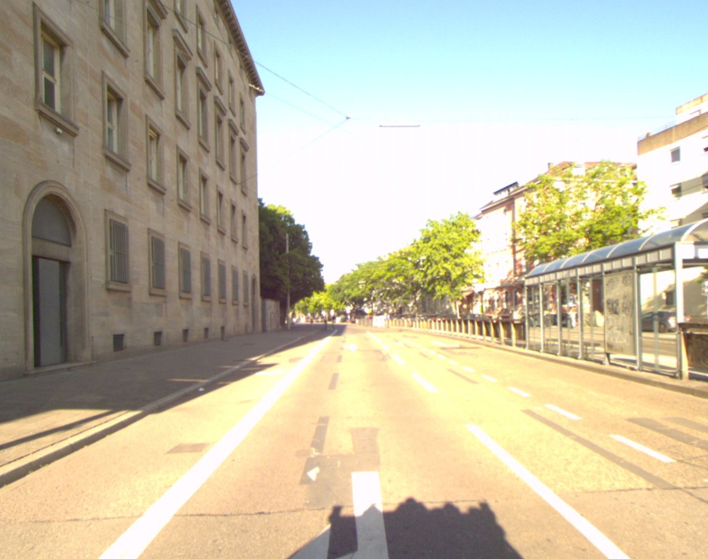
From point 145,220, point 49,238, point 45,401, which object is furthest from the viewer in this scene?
point 145,220

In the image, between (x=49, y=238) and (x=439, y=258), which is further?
(x=439, y=258)

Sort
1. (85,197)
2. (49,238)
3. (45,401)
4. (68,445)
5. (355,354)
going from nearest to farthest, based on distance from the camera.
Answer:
(68,445)
(45,401)
(49,238)
(85,197)
(355,354)

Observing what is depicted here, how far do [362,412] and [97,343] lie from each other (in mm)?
9851

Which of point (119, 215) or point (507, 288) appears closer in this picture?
point (119, 215)

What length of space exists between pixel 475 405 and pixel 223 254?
23.5 m

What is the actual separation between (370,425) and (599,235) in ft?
130

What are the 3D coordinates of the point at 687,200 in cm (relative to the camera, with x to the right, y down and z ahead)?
(2511, -585, 3959)

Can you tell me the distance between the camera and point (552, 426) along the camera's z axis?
281 inches

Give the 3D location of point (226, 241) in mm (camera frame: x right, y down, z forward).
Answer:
(-7684, -2206, 30667)

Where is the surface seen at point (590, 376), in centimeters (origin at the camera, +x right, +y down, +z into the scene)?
(544, 228, 1176)

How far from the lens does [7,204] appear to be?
36.9ft

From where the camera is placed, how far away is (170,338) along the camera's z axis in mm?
20704

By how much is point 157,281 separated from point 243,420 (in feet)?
41.5

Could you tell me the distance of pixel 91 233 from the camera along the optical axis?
1474cm

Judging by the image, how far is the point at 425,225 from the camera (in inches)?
2699

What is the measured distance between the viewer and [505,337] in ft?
67.8

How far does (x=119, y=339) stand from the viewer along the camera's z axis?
1631 centimetres

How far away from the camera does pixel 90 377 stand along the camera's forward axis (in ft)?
41.0

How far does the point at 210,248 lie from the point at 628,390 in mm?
21767

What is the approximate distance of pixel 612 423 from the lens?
7074mm

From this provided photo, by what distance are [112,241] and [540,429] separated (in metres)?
13.9

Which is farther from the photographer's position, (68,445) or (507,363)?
(507,363)
